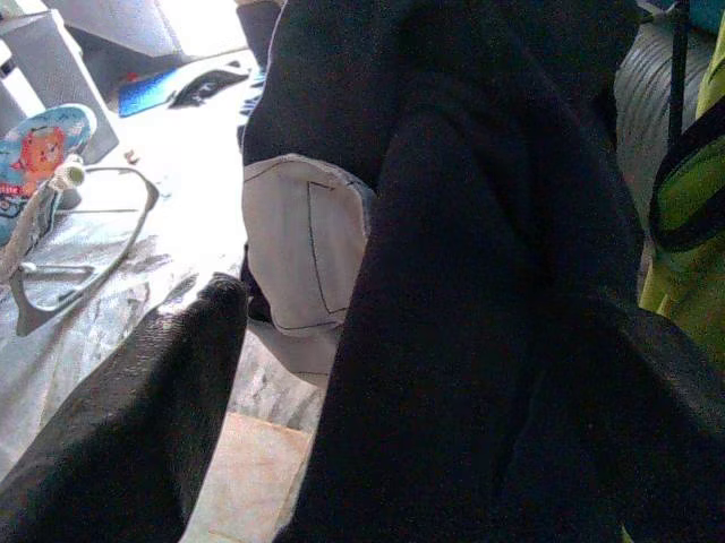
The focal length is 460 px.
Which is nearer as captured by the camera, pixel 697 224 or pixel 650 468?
pixel 650 468

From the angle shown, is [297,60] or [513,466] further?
[297,60]

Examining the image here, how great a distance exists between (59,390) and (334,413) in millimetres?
1122

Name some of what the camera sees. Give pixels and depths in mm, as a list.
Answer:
- black garment (486, 284): 103 mm

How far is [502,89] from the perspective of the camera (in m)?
0.11

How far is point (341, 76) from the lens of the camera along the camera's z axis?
12.8 centimetres

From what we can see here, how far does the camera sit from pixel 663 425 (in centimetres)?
6.4

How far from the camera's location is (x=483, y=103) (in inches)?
4.42

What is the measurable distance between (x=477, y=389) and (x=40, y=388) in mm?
1173

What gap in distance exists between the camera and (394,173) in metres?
0.11

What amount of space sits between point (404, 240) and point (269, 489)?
0.79 m

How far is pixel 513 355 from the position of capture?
9.8 centimetres

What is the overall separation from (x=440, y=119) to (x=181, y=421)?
8.8 cm

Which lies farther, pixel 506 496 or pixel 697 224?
pixel 697 224

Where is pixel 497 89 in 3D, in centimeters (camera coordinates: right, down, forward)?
(3.2, -4.4, 11.2)

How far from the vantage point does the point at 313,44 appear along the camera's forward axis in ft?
0.42

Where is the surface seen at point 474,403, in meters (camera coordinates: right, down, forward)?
(0.022, 0.027, 0.092)

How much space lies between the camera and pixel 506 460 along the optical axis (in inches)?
3.60
